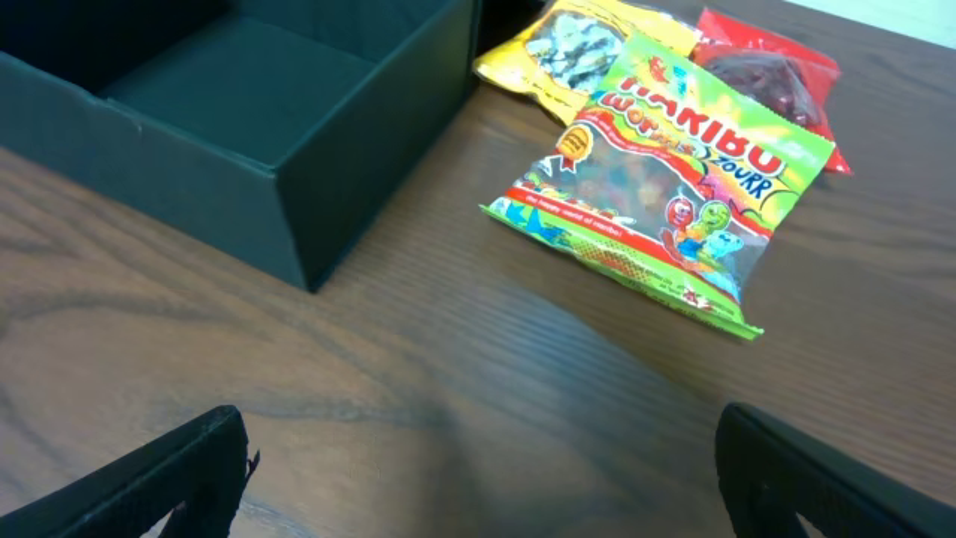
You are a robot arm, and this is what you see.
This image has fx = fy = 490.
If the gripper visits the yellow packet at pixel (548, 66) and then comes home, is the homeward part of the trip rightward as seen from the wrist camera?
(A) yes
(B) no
B
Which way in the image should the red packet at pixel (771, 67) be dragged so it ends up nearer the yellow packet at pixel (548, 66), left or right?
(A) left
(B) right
A
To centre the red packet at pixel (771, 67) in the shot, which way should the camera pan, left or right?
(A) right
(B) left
A
